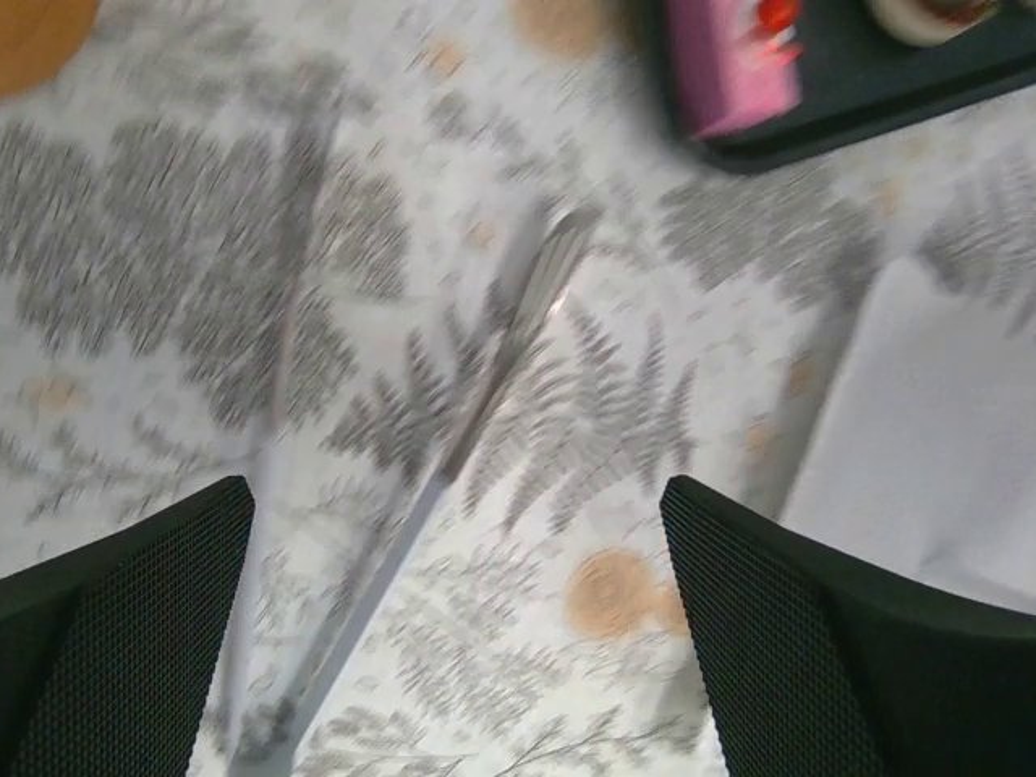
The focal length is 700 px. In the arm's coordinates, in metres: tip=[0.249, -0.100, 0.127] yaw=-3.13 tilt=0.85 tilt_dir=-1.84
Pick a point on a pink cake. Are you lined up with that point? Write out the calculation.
Pink cake: at (737, 73)
Where the gripper would land, going straight down: (369, 425)
Gap right in the image ≈ 0.130 m
Gap up in the image ≈ 0.130 m
Image right, in the arm's axes = (cos(yaw), sin(yaw)) = (cos(-3.13), sin(-3.13)) = (-1.000, -0.012)
Image up, in the arm's axes = (-sin(yaw), cos(yaw)) = (0.012, -1.000)
Move = gap right · image right + gap up · image up = 0.130 · (-1.000, -0.012) + 0.130 · (0.012, -1.000) = (-0.128, -0.132) m
Target = tip + move = (0.249, -0.100) + (-0.128, -0.132) = (0.121, -0.232) m
Distance to move = √((-0.128)² + (-0.132)²) = 0.184 m
Lined up (within 0.02 m)? 0.184 ≥ 0.02, so no
